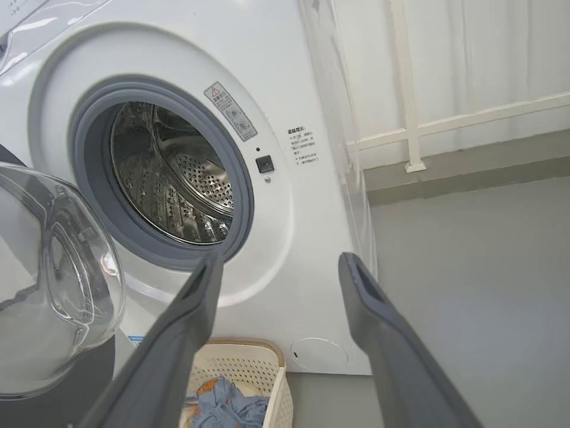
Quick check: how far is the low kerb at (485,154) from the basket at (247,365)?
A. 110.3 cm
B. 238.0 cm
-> A. 110.3 cm
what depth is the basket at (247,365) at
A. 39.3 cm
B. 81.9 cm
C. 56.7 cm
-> C. 56.7 cm
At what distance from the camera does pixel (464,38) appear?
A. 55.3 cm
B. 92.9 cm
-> B. 92.9 cm
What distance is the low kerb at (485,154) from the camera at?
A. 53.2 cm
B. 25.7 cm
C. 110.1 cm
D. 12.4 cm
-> C. 110.1 cm
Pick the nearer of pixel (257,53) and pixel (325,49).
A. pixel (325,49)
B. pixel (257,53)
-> B. pixel (257,53)
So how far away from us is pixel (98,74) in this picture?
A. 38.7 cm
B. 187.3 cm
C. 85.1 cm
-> A. 38.7 cm
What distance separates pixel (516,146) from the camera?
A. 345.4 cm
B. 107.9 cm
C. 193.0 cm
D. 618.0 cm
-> B. 107.9 cm
